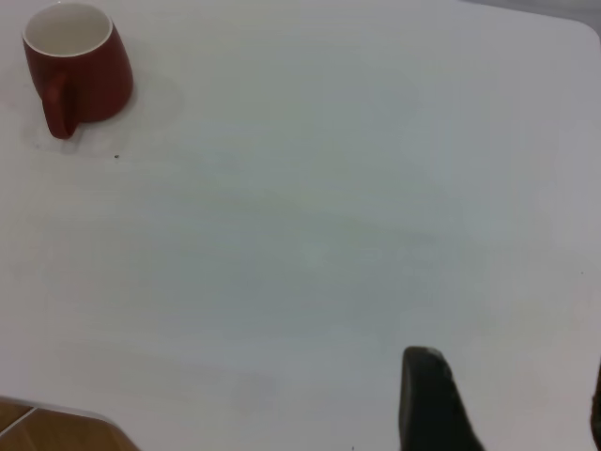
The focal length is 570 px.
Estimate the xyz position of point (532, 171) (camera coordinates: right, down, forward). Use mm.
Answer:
(235, -58, 569)

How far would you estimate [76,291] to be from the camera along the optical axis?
0.482 metres

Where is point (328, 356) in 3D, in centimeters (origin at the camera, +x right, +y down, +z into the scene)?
(2.6, 10.2, 46.1)

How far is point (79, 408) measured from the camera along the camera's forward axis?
0.432m

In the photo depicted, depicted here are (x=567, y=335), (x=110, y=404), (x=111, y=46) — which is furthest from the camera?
(x=111, y=46)

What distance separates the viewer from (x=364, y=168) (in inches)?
22.15

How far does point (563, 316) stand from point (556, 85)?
11.02 inches

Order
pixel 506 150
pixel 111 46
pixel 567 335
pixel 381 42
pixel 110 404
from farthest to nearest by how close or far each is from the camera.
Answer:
pixel 381 42 → pixel 506 150 → pixel 111 46 → pixel 567 335 → pixel 110 404

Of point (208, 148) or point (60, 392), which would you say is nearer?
point (60, 392)

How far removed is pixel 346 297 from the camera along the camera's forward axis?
489mm

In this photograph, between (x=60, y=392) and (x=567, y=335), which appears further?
(x=567, y=335)

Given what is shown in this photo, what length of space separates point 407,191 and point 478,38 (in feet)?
0.797

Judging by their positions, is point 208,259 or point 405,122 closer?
point 208,259

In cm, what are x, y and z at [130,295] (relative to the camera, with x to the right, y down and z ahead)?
(-13.8, 5.5, 48.2)

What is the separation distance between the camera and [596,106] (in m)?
0.618

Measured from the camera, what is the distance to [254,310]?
1.571 ft

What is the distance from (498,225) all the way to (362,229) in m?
0.127

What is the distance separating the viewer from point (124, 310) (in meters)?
0.474

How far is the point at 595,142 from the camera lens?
59.1 centimetres

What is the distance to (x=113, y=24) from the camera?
1.736 feet

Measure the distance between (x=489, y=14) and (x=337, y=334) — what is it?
1.492 ft

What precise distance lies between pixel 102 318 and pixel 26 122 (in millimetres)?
236

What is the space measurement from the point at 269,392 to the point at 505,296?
0.717ft
